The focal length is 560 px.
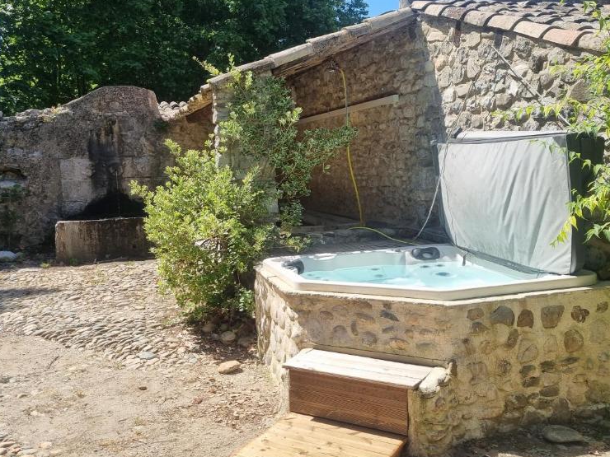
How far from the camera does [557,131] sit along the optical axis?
3966mm

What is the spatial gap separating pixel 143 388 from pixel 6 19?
387 inches

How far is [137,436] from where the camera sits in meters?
3.64

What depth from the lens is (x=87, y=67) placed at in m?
11.4

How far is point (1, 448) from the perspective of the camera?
11.2ft

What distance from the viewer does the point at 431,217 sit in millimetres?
6412

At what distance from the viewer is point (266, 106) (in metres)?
6.00

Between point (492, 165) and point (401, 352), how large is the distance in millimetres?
1878

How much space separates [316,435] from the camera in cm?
340

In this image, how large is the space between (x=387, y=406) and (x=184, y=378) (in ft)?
6.31

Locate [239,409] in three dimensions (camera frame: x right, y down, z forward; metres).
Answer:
(-0.47, 1.30, 4.07)

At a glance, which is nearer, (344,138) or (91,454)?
(91,454)

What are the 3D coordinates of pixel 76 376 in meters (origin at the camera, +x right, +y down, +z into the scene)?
(-1.87, 1.21, 4.60)

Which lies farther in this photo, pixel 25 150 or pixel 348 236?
pixel 25 150

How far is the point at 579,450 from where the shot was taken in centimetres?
343

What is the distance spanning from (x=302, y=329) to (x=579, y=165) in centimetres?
215

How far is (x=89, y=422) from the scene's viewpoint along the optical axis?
3.83 meters

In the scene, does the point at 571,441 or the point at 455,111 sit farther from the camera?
the point at 455,111

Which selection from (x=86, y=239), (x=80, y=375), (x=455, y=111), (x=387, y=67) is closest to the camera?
(x=80, y=375)

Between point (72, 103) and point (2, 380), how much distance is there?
5755mm

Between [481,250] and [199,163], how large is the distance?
285cm

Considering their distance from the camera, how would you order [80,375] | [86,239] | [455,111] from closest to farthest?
[80,375] < [455,111] < [86,239]

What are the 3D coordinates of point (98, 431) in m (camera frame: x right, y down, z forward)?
(-1.35, 1.33, 3.70)
